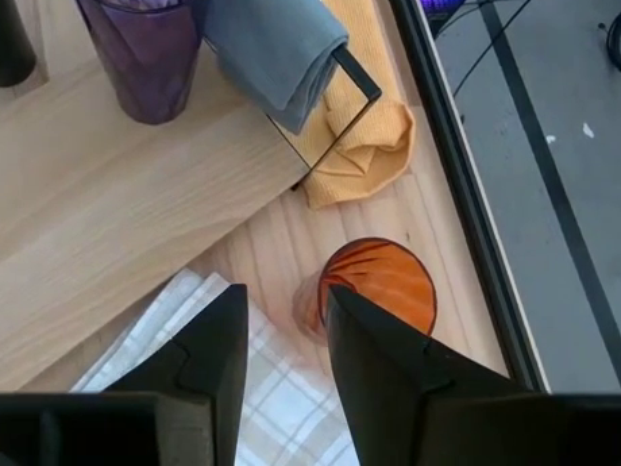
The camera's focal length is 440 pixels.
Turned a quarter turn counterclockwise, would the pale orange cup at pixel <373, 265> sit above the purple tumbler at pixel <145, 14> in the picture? Yes
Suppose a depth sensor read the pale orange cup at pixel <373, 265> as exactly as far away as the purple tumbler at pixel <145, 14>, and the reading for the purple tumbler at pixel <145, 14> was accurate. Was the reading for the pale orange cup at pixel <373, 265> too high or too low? Too low
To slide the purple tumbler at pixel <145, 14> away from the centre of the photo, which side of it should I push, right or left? Right
